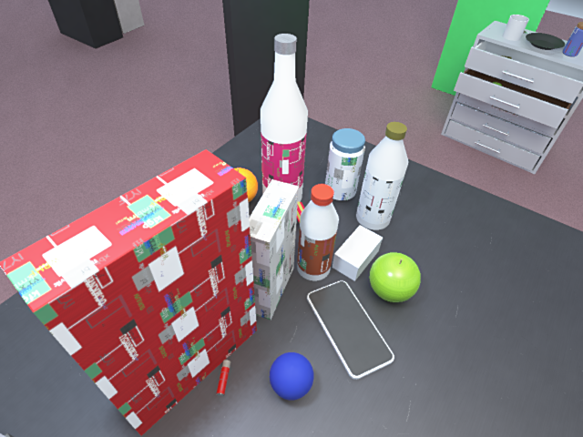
Prompt: The bottle at pixel (383, 178) vs the box at pixel (149, 286): is the first one nearer the camera?
Response: No.

Prompt: Pixel (66, 431) vs pixel (333, 314): is the first one nearer the camera?
Response: Yes.

Prompt: Pixel (355, 165) vs the phone at pixel (350, 330): is the first one nearer the camera?
Response: No.

